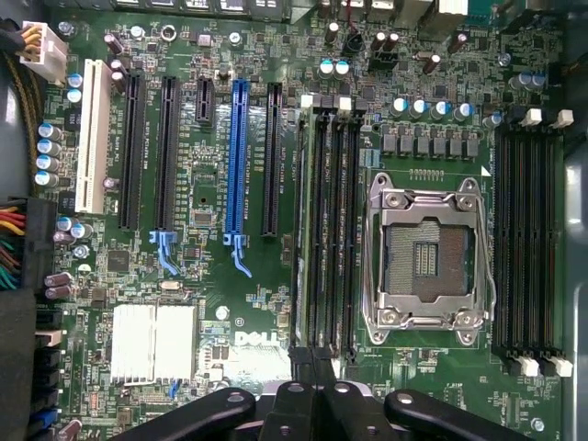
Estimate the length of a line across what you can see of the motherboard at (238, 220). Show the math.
Actual size ≈ 30.7 cm
Opposite edges: (58, 220), (561, 220)
Apparent size = 561 - 58 = 503 px
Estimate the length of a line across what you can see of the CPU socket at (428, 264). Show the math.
Actual size ≈ 8.4 cm
Opposite edges: (428, 329), (429, 191)
Apparent size = sqrt((429 - 428)^2 + (329 - 191)^2) = 138 px
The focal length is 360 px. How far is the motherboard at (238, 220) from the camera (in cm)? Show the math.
Depth = focal length * actual size / apparent size = 360 * 30.7 / 503 = 22.0 cm
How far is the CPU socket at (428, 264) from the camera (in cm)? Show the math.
Depth = focal length * actual size / apparent size = 360 * 8.4 / 138 = 21.9 cm
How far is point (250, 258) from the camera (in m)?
0.217
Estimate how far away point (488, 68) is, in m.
0.232
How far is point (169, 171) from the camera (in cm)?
21.5
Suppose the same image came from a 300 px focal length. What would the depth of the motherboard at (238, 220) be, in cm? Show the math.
Depth = focal length * actual size / apparent size = 300 * 30.7 / 503 = 18.3 cm
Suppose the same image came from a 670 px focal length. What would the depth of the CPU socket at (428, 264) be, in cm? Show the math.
Depth = focal length * actual size / apparent size = 670 * 8.4 / 138 = 40.8 cm
